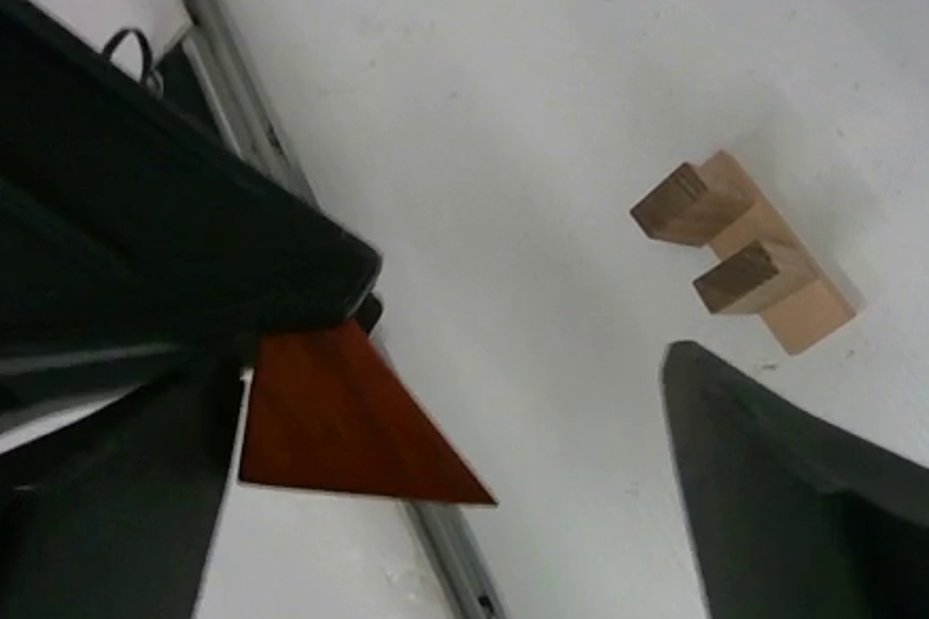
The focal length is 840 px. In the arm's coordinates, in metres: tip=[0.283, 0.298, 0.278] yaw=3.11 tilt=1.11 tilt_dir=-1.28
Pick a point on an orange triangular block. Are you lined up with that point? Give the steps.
Orange triangular block: at (334, 418)
Going straight down, the gripper lands at: (452, 362)
Error right in the picture ≈ -0.008 m
Error up in the picture ≈ -0.009 m
Picture right, in the arm's axes = (cos(yaw), sin(yaw)) = (cos(3.11), sin(3.11)) = (-1.000, 0.032)
Picture up, in the arm's axes = (-sin(yaw), cos(yaw)) = (-0.032, -1.000)
Move = error right × picture right + error up × picture up = -0.008 × (-1.000, 0.032) + (-0.009) × (-0.032, -1.000) = (0.008, 0.009) m
New position = tip + move = (0.283, 0.298) + (0.008, 0.009) = (0.291, 0.307) m
Length of the move = √(0.008² + 0.009²) = 0.012 m
Lined up (within 0.02 m)? 0.012 < 0.02, so yes
